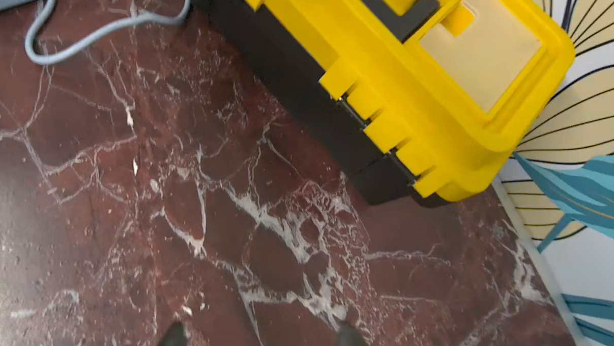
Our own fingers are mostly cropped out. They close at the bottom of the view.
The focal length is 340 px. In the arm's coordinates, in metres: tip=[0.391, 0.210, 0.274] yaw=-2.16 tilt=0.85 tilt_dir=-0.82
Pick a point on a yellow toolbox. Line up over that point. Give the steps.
Yellow toolbox: at (388, 34)
Going straight down, the gripper lands at: (192, 296)
Error right in the image ≈ 0.112 m
Error up in the image ≈ 0.169 m
Image right, in the arm's axes = (cos(yaw), sin(yaw)) = (cos(-2.16), sin(-2.16)) = (-0.556, -0.831)
Image up, in the arm's axes = (-sin(yaw), cos(yaw)) = (0.831, -0.556)
Move = error right · image right + error up · image up = 0.112 · (-0.556, -0.831) + 0.169 · (0.831, -0.556) = (0.078, -0.187) m
Goal = tip + move = (0.391, 0.210) + (0.078, -0.187) = (0.469, 0.023) m
Length of the move = √(0.078² + (-0.187)²) = 0.203 m
Lined up before the move (within 0.02 m)? 0.203 ≥ 0.02, so no
